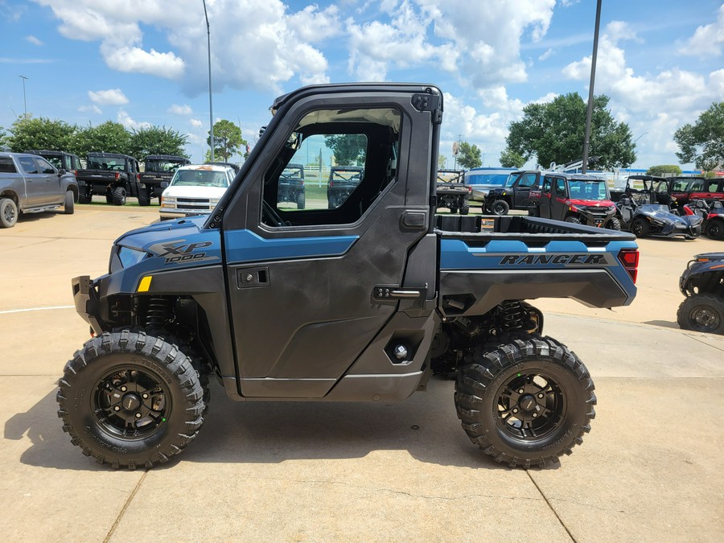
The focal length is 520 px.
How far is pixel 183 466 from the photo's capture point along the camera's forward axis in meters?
3.22

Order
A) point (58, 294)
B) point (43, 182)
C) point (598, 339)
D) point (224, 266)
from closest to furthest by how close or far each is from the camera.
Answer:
point (224, 266)
point (598, 339)
point (58, 294)
point (43, 182)

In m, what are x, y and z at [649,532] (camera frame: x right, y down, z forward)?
(1.49, 1.35, 2.70)

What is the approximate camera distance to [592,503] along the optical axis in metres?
2.94

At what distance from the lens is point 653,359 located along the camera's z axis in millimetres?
5480

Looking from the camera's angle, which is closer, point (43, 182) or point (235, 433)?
point (235, 433)

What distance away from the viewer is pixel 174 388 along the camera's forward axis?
3072 mm

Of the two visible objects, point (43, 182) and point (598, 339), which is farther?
point (43, 182)

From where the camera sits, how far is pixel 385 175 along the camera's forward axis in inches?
129

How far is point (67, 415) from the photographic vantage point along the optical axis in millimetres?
3066

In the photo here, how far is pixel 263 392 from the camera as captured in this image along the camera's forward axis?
318 cm

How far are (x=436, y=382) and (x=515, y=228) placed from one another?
155 centimetres

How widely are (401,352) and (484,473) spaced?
0.92 meters

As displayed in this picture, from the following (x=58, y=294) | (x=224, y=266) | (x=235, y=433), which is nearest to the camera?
(x=224, y=266)

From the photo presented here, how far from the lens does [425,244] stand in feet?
10.0

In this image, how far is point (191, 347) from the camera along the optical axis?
11.0 feet

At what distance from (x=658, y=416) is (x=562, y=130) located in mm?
67025

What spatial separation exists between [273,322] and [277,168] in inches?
37.0

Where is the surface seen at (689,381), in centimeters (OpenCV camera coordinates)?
(305, 103, 488)

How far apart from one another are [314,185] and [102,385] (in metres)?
1.77

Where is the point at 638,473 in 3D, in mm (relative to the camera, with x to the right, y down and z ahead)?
(1722, 1258, 3260)

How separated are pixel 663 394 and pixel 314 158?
3636 millimetres

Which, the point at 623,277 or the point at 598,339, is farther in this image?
the point at 598,339
